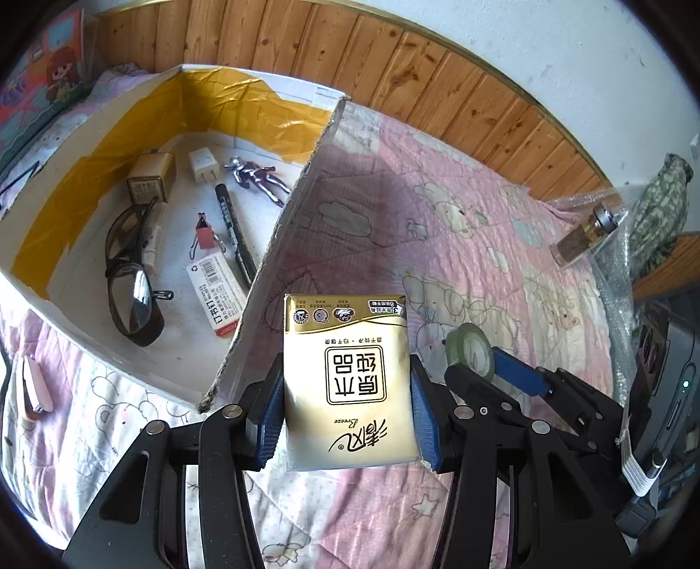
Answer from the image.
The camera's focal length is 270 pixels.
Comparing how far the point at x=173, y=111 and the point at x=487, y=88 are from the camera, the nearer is the point at x=173, y=111.
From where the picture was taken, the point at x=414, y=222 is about 350 mm away.
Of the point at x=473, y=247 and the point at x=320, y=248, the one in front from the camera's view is the point at x=320, y=248.
